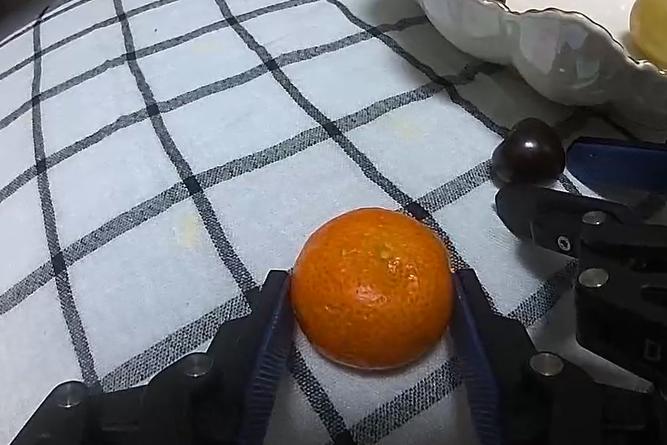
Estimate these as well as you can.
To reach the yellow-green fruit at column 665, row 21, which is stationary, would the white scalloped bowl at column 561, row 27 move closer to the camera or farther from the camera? farther
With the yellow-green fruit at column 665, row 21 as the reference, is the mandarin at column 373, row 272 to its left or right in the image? left
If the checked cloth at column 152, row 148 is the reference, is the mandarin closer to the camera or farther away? closer
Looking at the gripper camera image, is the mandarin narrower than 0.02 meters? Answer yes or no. No.
